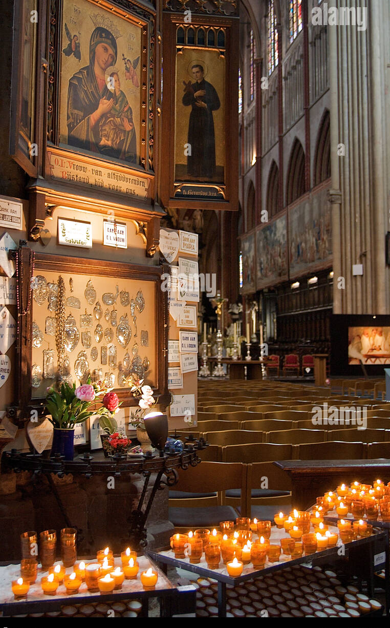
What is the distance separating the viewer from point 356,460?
4256 mm

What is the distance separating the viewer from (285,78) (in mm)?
25666

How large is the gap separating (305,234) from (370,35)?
7050 millimetres

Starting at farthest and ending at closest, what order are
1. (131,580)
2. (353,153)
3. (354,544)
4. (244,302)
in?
(244,302), (353,153), (354,544), (131,580)

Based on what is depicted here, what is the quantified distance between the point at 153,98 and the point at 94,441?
262cm

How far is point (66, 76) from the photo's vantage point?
158 inches

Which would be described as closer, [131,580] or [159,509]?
[131,580]

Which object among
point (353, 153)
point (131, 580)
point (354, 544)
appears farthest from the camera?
point (353, 153)

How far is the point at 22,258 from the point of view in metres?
3.60

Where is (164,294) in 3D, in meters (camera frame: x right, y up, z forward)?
(-0.23, 0.15, 4.50)

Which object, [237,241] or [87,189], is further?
[237,241]

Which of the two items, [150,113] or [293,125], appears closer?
[150,113]

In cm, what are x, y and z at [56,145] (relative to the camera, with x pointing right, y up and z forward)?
(-92, 112, 388)

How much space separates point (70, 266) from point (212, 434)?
88.2 inches

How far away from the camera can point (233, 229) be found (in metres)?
35.3

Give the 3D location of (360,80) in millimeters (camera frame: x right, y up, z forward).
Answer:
(5410, 7643, 19321)

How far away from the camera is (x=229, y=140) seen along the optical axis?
4917 mm

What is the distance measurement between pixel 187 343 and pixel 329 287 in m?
17.1

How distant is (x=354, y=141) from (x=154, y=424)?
17911 millimetres

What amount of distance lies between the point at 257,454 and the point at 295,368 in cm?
1721

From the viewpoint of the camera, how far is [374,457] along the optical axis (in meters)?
5.02

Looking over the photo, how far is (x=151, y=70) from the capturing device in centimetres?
456

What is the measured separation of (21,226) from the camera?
12.1 ft
